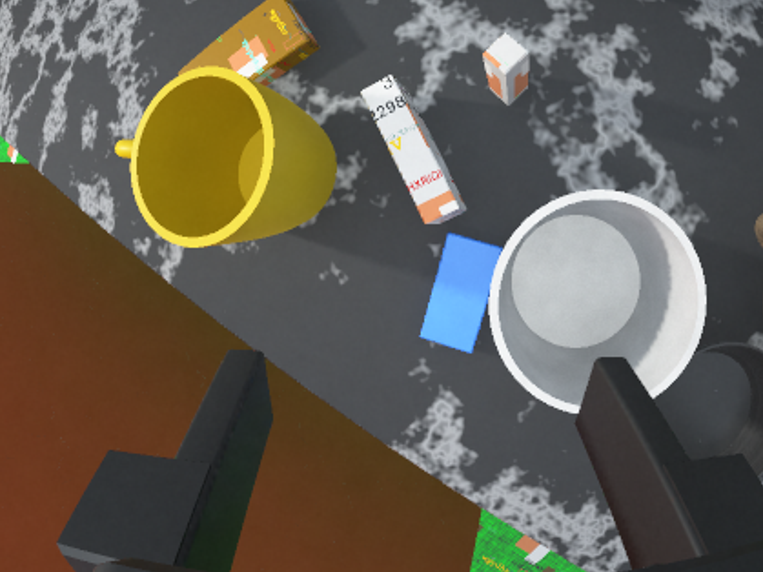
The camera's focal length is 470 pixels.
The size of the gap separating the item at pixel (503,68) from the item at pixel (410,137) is 1.5 in.
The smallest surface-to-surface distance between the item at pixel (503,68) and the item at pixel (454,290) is 2.8 in.
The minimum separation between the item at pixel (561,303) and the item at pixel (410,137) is 1.1 in.
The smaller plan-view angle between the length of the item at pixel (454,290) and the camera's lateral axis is 76°.
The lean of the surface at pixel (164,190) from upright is 1°.
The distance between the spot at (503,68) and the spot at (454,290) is 4.4 in.
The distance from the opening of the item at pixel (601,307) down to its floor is 2.9 in.
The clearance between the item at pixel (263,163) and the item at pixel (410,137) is 1.1 in.
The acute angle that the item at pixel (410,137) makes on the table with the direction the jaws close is 63°.
